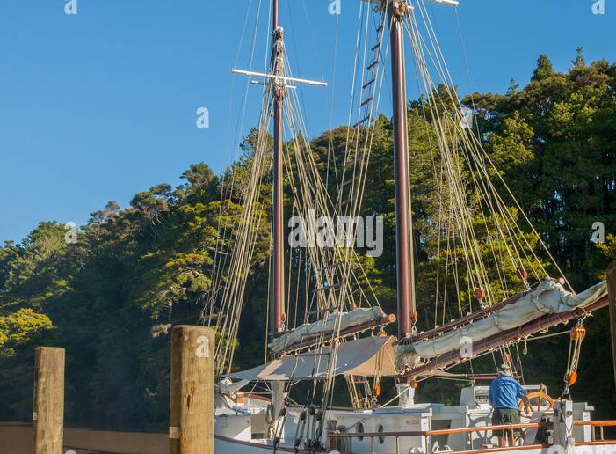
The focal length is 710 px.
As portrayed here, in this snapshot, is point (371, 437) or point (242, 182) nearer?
point (371, 437)

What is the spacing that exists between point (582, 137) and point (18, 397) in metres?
51.0

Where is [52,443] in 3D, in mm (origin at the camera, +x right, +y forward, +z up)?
(-3307, 9149, -2796)

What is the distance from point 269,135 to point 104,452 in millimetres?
19158

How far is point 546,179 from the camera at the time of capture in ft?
120

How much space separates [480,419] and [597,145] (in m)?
25.0

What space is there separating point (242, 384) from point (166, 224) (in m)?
38.9

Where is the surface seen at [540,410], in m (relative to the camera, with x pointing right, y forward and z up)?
(4.69, 13.91, -3.69)

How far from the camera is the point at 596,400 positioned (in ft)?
98.9

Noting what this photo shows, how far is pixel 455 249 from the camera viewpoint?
3122 cm

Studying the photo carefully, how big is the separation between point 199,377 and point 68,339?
196 ft

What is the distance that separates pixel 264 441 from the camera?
67.9ft

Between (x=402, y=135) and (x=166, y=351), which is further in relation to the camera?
(x=166, y=351)

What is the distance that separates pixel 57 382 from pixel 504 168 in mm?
32347

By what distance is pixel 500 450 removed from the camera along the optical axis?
11850mm

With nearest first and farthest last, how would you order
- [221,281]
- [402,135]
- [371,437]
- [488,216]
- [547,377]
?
[371,437], [402,135], [547,377], [488,216], [221,281]

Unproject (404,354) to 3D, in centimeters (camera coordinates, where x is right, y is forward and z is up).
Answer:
(221, 1602, -291)

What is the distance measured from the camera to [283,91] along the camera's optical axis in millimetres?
29373

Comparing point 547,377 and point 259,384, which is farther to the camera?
point 259,384

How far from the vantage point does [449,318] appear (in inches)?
1286

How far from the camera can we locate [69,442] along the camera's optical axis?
4089 cm

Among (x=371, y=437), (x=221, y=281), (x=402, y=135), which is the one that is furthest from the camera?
(x=221, y=281)

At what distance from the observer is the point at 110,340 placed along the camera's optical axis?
185 feet
